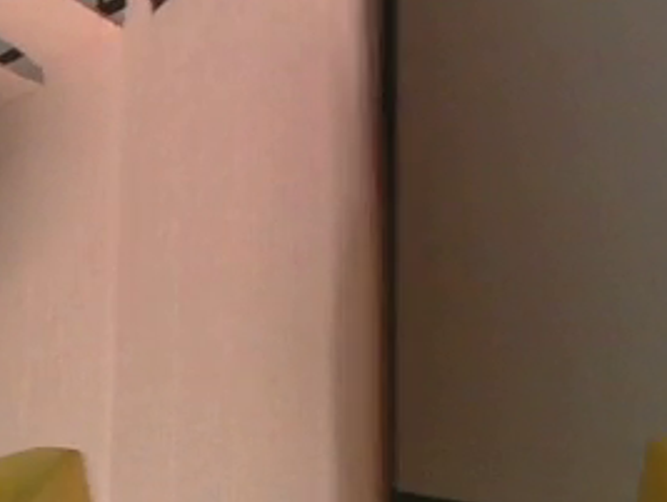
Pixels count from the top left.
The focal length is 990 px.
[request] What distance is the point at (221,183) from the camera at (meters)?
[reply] Around 0.179 meters
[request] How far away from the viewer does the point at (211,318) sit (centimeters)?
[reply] Around 17.9 centimeters
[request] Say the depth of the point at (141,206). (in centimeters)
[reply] Around 20.4 centimeters
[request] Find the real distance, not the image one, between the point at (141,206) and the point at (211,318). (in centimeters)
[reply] Around 3.7 centimeters
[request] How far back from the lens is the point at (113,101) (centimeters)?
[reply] Around 22.0 centimeters
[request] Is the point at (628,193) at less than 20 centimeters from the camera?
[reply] Yes
